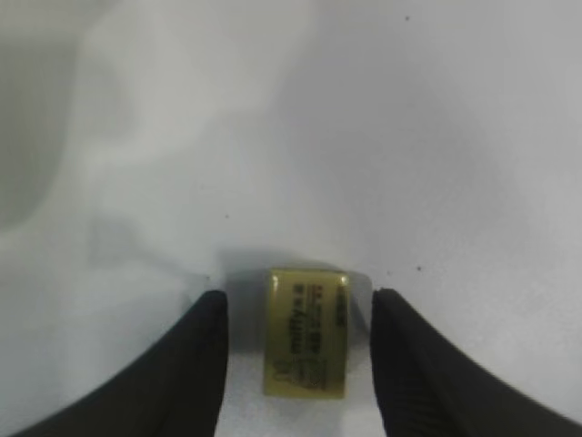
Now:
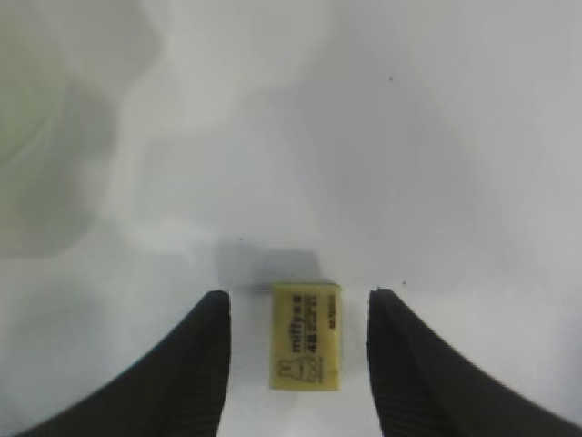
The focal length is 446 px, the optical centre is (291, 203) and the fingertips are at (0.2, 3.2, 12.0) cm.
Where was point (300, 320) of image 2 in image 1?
[302, 314]
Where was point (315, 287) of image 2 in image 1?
[320, 275]
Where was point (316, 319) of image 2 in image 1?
[321, 313]
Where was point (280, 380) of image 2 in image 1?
[277, 384]
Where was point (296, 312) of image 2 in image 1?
[296, 305]
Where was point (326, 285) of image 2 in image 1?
[334, 273]
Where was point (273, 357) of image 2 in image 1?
[268, 357]
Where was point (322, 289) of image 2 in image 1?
[328, 278]
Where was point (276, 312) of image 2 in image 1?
[274, 305]
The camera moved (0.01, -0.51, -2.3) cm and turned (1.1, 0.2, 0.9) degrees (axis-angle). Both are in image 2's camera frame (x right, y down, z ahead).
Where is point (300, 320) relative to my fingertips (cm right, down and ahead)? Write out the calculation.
In image 1: (302, 314)
Lens distortion: small
With the camera's turn undone = (302, 314) rotated by (-1.1, -0.2, -0.9) degrees = (302, 323)
Disparity in y = 323 - 320 = 3 px, too small to triangulate
Estimated depth ≈ 13.8 cm
Right of the camera = (x - centre x) * depth / focal length = (300 - 291) * 13.8 / 446 = 0.3 cm
Down from the camera = (y - centre y) * depth / focal length = (320 - 203) * 13.8 / 446 = 3.6 cm
From the fingertips = (right, down, depth) - fingertips = (0.3, 3.6, 13.8) - (0.2, 3.2, 12.0) = (0.1, 0.4, 1.8) cm
Would closing now pinch that exact spot? maybe
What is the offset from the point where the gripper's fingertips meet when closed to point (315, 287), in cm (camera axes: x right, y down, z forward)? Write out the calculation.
In image 1: (320, 275)
Lens distortion: small
With the camera's turn undone = (320, 275) rotated by (-1.1, -0.2, -0.9) degrees = (320, 283)
Disparity in x = 320 - 315 = 5 px, too small to triangulate
Estimated depth ≈ 13.8 cm
Right of the camera = (x - centre x) * depth / focal length = (315 - 291) * 13.8 / 446 = 0.7 cm
Down from the camera = (y - centre y) * depth / focal length = (287 - 203) * 13.8 / 446 = 2.6 cm
From the fingertips = (right, down, depth) - fingertips = (0.7, 2.6, 13.8) - (0.2, 3.2, 12.0) = (0.5, -0.6, 1.8) cm
Would closing now pinch that exact spot? no
